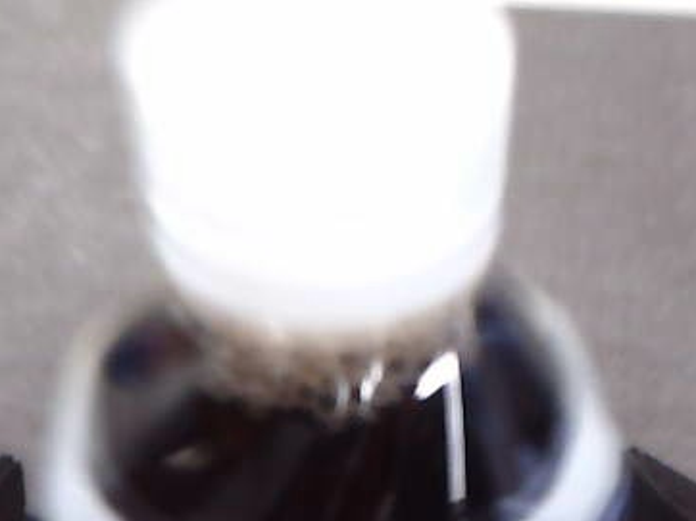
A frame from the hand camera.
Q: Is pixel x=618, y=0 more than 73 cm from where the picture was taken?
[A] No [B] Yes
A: A
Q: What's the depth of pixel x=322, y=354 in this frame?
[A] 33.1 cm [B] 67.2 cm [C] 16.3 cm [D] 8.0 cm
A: D
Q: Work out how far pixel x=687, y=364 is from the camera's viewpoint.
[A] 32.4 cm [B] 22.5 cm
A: A
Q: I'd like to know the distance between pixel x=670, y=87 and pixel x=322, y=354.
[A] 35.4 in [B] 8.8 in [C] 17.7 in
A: C
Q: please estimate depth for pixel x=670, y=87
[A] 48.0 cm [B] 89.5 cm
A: A
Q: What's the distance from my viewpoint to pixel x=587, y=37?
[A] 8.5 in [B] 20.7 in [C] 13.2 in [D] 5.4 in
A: B
